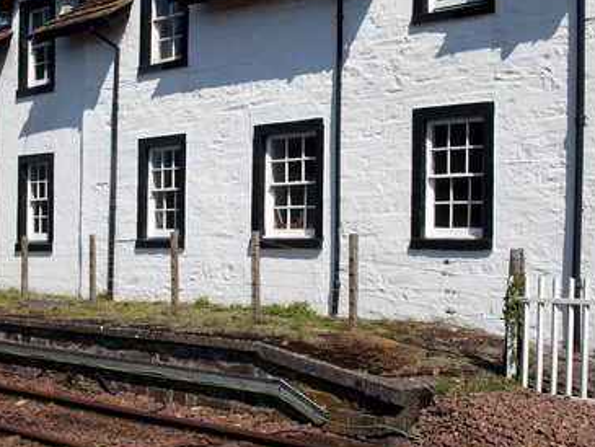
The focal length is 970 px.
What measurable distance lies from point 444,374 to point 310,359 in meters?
1.38

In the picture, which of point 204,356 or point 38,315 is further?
point 38,315

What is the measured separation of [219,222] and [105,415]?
6.84 m

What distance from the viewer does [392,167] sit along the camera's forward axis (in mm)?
14352

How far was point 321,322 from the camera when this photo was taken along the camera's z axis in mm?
13926

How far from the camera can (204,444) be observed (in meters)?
9.04

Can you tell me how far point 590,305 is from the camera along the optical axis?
9.63 m

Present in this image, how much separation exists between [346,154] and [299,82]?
160 centimetres

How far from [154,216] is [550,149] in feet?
27.6

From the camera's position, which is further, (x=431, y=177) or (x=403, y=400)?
(x=431, y=177)

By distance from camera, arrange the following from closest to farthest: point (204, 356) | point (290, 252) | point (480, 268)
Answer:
1. point (204, 356)
2. point (480, 268)
3. point (290, 252)

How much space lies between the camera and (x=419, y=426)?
9.03 metres

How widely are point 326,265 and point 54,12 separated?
32.4ft

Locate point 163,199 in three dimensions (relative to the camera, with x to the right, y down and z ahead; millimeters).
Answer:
(-2537, -452, 18448)

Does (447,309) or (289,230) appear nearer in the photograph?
(447,309)

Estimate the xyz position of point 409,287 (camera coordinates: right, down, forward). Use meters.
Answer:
(1.61, 0.92, 14.03)

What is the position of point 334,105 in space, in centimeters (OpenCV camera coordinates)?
(58, -184, 1513)

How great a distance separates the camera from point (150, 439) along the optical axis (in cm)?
922

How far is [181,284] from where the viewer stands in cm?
1745

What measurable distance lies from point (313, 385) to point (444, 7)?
6399mm

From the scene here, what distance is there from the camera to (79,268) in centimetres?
1974

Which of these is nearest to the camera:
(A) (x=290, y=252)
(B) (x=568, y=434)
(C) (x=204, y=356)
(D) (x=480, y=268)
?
(B) (x=568, y=434)

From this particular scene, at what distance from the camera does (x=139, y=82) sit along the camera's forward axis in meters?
18.5
